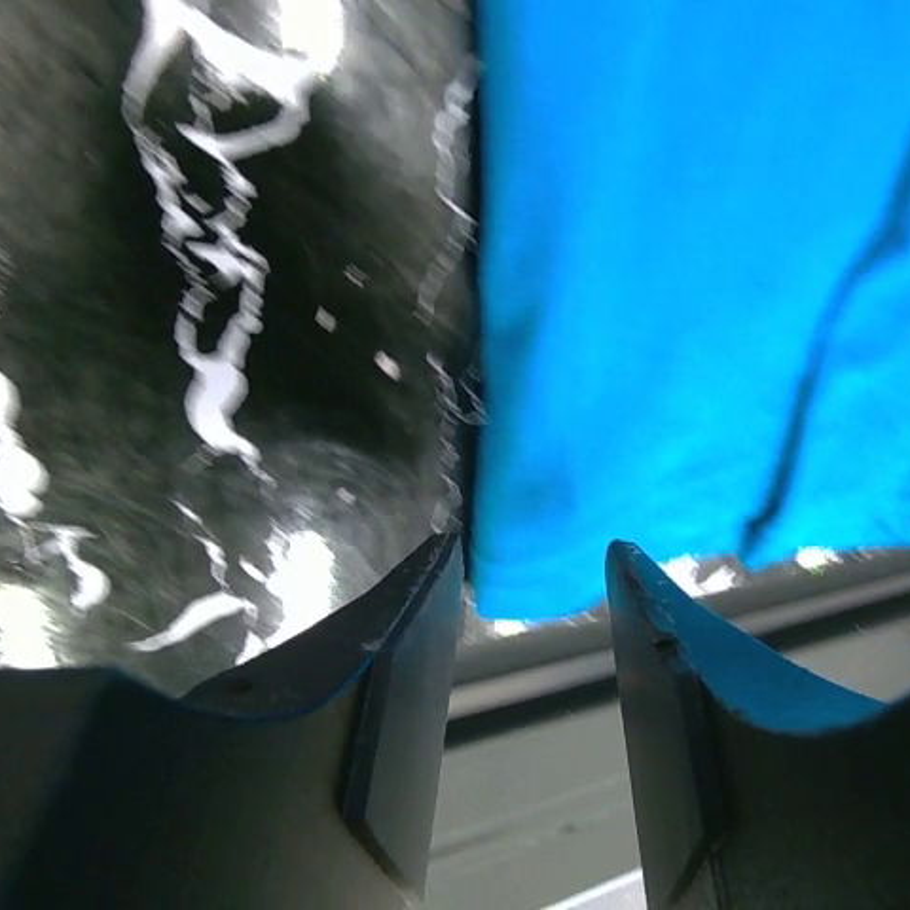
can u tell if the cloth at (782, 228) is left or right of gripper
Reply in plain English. To center on the cloth at (782, 228), the arm must translate right.
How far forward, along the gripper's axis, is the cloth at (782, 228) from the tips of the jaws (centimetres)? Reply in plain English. Looking down the gripper's axis, the fingertips are behind the cloth at (782, 228) by 5.7 centimetres.
